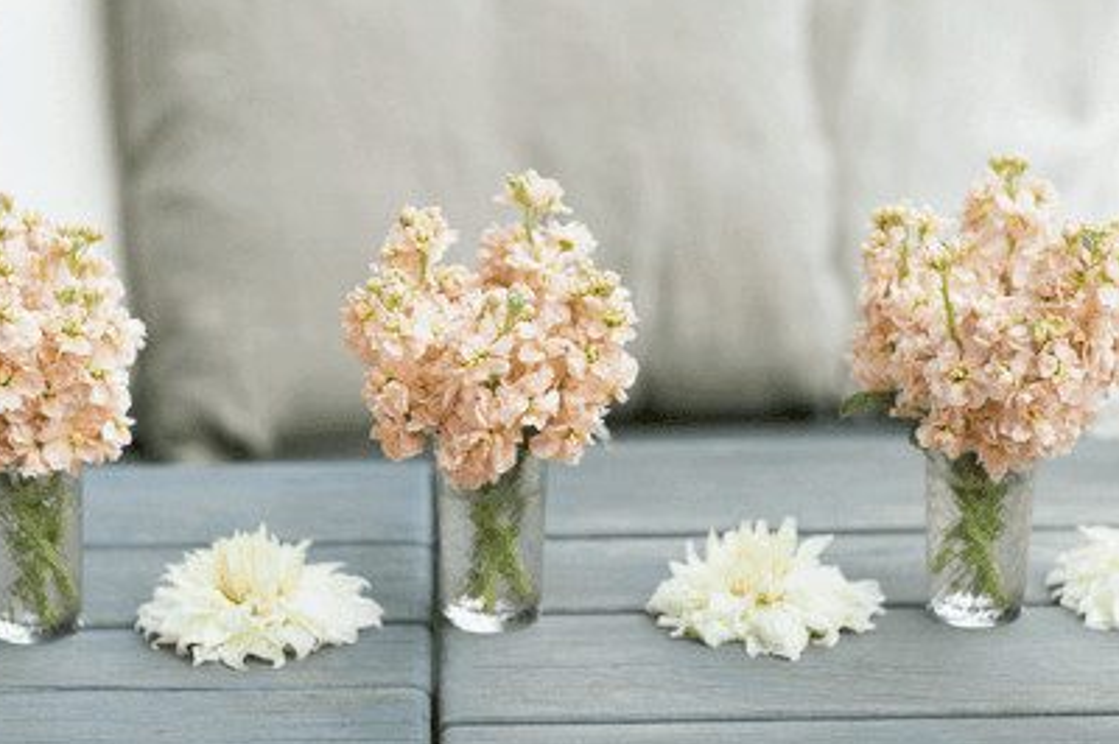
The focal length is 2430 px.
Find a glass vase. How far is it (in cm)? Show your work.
Position in the image: (490, 549)
Edge pixels: (479, 630), (521, 448)
Size in pixels = √((521 - 479)² + (630 - 448)²) = 187 px
Actual size ≈ 9.4 cm
Depth = focal length · actual size / size in pixels = 2430 · 9.4 / 187 = 122.1 cm
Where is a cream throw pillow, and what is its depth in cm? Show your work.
Position in the image: (462, 90)
Edge pixels: (121, 113), (809, 85)
Size in pixels = √((809 - 121)² + (113 - 85)²) = 689 px
Actual size ≈ 47.6 cm
Depth = focal length · actual size / size in pixels = 2430 · 47.6 / 689 = 167.9 cm
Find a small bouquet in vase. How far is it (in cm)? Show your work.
Position in the image: (997, 365)
Edge pixels: (952, 622), (1025, 163)
Size in pixels = √((1025 - 952)² + (622 - 163)²) = 465 px
Actual size ≈ 22.7 cm
Depth = focal length · actual size / size in pixels = 2430 · 22.7 / 465 = 118.6 cm
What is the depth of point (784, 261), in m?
1.680
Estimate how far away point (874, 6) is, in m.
1.733
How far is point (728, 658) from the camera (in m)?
1.218
